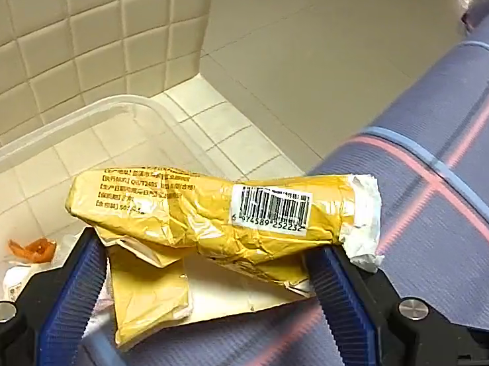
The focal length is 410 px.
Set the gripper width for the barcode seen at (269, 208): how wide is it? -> 1.1 centimeters
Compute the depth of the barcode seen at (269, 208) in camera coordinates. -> 10.2 centimeters
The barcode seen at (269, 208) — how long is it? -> 2.0 centimeters
